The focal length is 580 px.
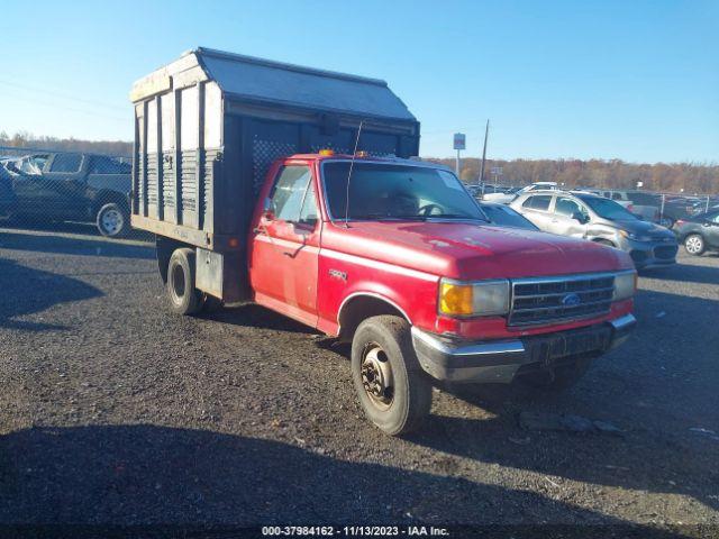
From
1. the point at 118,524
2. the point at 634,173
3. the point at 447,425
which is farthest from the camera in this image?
the point at 634,173

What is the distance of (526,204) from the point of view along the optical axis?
1344cm

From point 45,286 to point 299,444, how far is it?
20.0 feet

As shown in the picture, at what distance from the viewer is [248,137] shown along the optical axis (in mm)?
5742

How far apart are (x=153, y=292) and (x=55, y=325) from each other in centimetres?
201

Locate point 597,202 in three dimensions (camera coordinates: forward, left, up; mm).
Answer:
(12680, -5181, 1458)

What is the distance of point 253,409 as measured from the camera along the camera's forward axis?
440 cm

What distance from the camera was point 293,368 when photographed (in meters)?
5.37

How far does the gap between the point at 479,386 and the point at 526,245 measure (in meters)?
1.69

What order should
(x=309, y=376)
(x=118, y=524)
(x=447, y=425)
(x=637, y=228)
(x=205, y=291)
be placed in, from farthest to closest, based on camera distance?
(x=637, y=228) → (x=205, y=291) → (x=309, y=376) → (x=447, y=425) → (x=118, y=524)

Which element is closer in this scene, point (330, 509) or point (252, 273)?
point (330, 509)

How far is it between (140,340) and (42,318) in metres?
1.51

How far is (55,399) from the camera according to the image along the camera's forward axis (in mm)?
4406

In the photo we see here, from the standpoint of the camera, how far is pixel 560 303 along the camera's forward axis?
3.90m

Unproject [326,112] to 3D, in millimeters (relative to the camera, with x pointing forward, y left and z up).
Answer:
(6215, 354, 1675)

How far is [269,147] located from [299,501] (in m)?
3.77

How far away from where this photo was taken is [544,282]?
3.77 metres

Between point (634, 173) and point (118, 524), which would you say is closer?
point (118, 524)

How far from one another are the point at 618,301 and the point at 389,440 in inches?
79.3

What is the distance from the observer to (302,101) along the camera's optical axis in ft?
20.0

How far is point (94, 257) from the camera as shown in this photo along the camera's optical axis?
1108 centimetres

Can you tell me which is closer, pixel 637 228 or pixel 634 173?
pixel 637 228

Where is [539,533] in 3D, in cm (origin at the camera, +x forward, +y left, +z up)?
(300, -93, -136)
